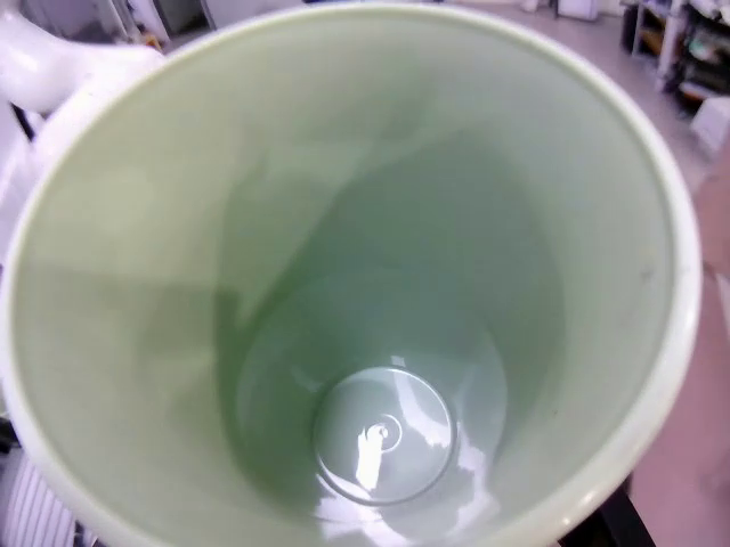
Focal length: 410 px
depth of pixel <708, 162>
1.534m

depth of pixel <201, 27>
3.649m

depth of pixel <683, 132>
1.675m

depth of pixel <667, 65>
1.759m

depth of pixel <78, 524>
0.467m

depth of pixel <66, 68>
0.378m

